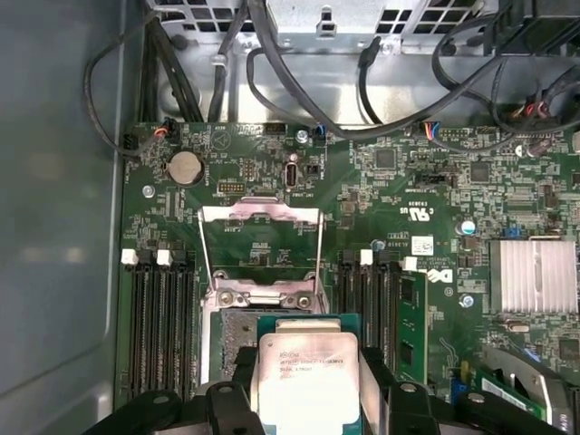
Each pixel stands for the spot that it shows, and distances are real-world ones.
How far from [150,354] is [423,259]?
0.571ft

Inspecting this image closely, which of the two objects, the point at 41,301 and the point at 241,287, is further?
the point at 241,287

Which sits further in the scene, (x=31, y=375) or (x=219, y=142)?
(x=219, y=142)

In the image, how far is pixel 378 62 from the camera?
0.24m

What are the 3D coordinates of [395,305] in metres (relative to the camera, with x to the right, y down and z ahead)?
(0.063, 0.049, 0.210)

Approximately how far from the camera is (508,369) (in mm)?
169

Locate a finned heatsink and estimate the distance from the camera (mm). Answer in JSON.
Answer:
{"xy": [531, 277], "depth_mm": 204}

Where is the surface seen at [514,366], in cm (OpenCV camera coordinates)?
(10.5, 6.7, 16.5)

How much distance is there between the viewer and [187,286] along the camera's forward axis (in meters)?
0.22

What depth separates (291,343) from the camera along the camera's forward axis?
15.6cm

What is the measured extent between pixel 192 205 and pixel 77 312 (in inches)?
3.33

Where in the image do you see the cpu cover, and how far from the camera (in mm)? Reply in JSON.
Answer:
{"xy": [260, 214], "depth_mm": 216}

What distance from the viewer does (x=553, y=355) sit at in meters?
0.21

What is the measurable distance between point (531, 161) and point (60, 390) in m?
0.29

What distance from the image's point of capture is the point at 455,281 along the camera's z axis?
8.50 inches

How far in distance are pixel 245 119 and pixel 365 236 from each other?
110mm

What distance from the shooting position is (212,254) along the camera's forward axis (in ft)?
0.72

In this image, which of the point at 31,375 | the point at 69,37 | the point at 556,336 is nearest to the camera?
the point at 31,375

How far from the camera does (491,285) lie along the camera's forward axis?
0.21 metres
